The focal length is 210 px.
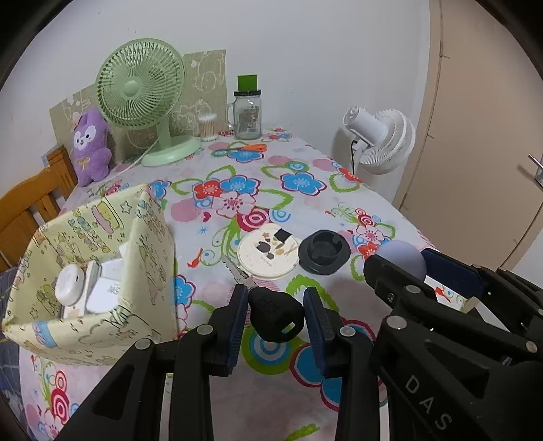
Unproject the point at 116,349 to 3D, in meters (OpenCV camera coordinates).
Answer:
(-0.117, 0.083, 0.104)

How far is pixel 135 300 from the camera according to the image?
0.104m

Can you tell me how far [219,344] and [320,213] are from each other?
0.260 m

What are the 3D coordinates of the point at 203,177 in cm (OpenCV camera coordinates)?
(-13.7, -11.7, 38.2)

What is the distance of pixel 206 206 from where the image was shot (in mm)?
315

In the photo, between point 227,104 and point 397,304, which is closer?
point 397,304

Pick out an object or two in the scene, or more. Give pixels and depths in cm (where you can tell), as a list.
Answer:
- black key (275, 314): 11.0 cm
- fabric box (91, 271)
- black disc (324, 251): 23.8 cm
- worktop (304, 203): 31.9 cm
- round white lid (267, 251): 24.0 cm

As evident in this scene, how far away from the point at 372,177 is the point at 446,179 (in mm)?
456

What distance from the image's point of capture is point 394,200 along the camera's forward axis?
1241mm

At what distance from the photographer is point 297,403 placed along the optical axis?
0.133 metres

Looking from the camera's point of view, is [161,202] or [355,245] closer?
[355,245]

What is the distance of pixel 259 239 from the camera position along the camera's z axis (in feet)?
0.830

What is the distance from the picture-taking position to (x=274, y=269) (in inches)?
8.77

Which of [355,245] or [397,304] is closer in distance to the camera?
[397,304]

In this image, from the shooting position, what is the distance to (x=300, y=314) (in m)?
0.110

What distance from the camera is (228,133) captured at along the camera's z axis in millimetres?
576

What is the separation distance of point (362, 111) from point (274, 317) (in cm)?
74.1

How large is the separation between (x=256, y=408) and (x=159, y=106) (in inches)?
19.95
